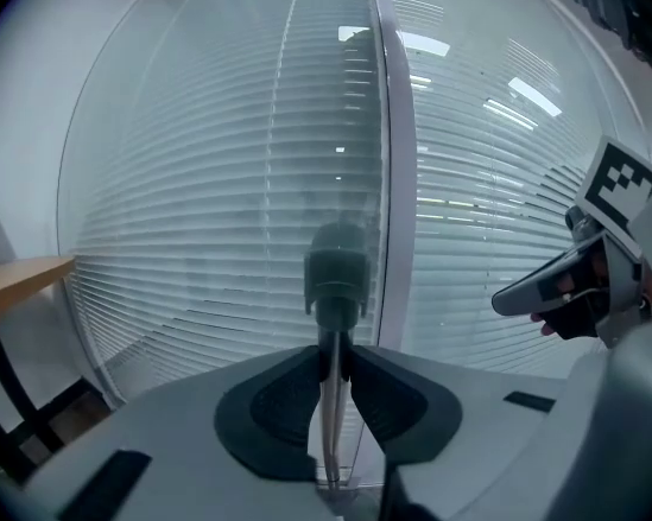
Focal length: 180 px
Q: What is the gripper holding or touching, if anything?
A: A slim metallic rod with a grey-green top
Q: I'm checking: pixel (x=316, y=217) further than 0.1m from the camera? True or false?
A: True.
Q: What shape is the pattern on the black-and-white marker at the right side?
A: It is a blocky pattern of small squares on a dark square.
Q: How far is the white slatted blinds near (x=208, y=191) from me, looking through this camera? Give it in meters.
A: 0.24
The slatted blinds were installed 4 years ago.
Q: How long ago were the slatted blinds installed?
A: 4 years ago
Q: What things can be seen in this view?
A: Window blinds, glass panes, a gripper, a wooden surface, a square marker, fingertips
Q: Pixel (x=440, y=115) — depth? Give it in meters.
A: 0.21
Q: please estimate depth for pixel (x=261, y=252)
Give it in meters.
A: 0.25
